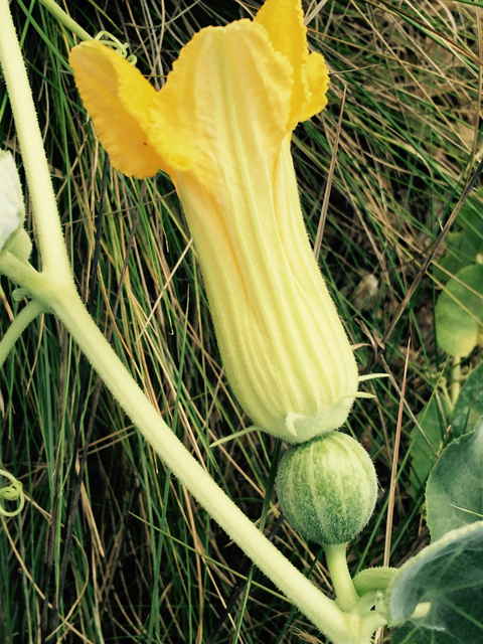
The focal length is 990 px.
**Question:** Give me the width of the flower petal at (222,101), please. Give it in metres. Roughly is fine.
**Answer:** approximately 0.03 metres

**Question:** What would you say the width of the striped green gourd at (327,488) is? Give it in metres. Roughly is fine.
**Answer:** approximately 0.02 metres

